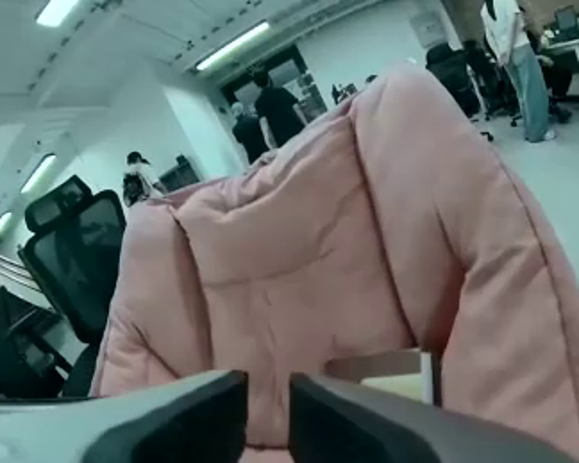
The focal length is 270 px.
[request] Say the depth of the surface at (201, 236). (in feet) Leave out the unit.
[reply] 1.6
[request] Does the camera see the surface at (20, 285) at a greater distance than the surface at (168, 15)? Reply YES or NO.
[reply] YES
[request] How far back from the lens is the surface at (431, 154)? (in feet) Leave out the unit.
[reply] 0.9
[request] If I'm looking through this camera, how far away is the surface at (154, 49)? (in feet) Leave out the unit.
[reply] 10.1
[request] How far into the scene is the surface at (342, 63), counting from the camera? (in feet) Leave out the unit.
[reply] 14.6
